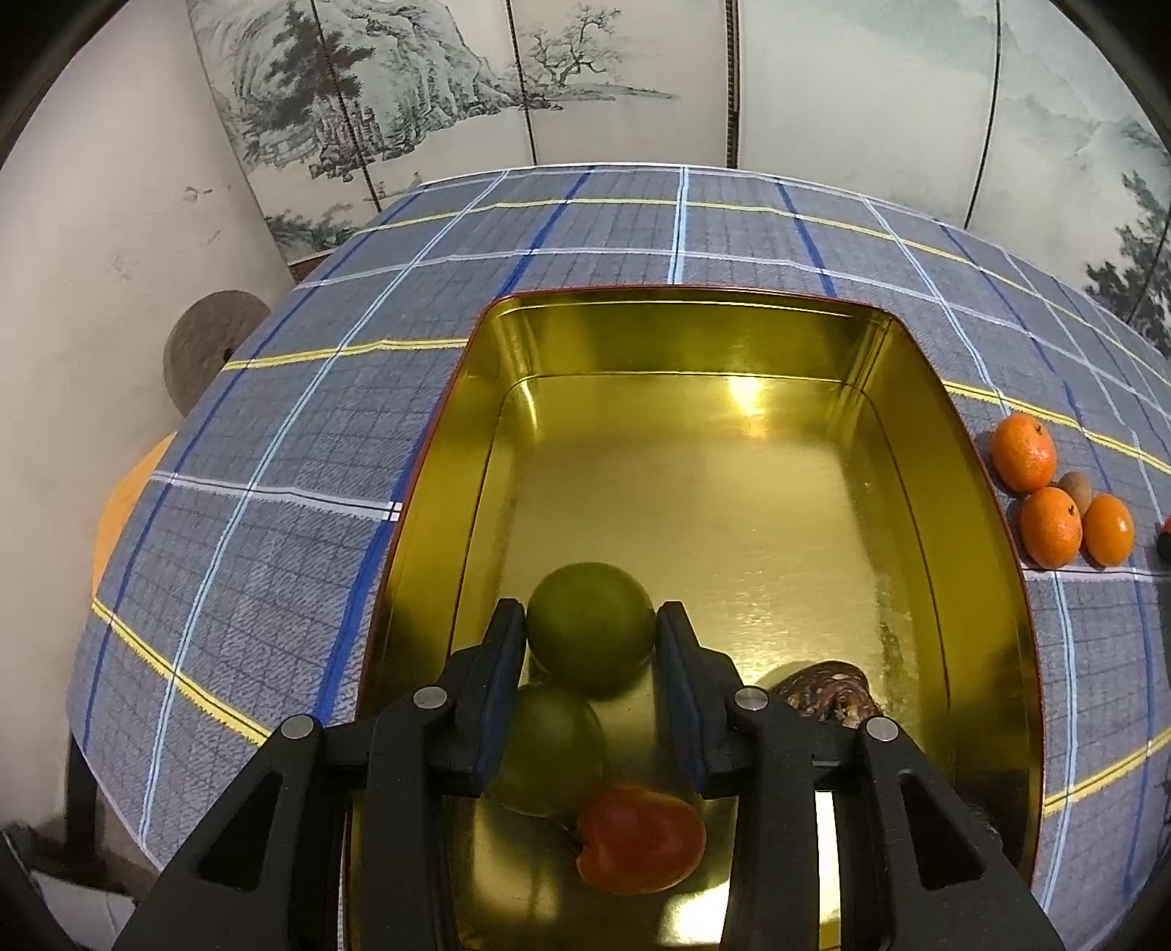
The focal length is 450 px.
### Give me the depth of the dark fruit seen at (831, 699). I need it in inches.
About 3.9 inches.

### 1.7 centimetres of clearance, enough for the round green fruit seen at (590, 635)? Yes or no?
No.

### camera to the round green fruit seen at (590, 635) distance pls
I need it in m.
About 0.101 metres.

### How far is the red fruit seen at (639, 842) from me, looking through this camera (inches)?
About 3.2 inches.

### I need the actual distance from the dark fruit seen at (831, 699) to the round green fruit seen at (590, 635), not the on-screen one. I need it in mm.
About 69 millimetres.

